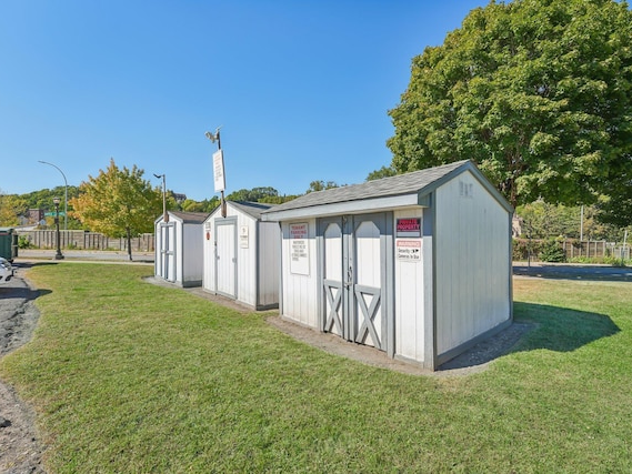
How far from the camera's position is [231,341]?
5173mm

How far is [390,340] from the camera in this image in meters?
4.39

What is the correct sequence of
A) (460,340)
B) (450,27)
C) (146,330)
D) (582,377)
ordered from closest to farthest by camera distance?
(582,377) → (460,340) → (146,330) → (450,27)

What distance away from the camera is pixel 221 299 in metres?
9.02

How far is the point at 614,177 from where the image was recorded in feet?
36.9

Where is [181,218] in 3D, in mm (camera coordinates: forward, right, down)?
(11144, -4543, -638)

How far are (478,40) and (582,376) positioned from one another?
486 inches

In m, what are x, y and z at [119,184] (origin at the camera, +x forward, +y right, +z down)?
(18.35, -10.88, -2.89)

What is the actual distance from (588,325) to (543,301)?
7.11 ft

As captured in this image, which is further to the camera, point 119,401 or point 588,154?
point 588,154

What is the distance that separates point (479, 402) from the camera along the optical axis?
3162mm

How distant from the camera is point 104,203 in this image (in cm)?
1843

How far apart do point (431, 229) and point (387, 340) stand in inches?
65.6

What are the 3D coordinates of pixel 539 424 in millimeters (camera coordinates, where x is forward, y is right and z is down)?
(2773, 1963, 1650)

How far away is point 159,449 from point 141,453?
0.12 metres

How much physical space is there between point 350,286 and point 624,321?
5556 millimetres

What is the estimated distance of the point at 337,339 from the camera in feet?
17.2

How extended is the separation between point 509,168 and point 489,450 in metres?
12.0

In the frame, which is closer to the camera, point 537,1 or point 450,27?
point 537,1

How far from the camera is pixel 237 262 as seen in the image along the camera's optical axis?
8.60 m

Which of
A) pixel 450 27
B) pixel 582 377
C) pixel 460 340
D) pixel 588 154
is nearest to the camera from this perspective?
pixel 582 377

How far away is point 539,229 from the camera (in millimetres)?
27244

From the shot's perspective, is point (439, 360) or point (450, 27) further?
point (450, 27)
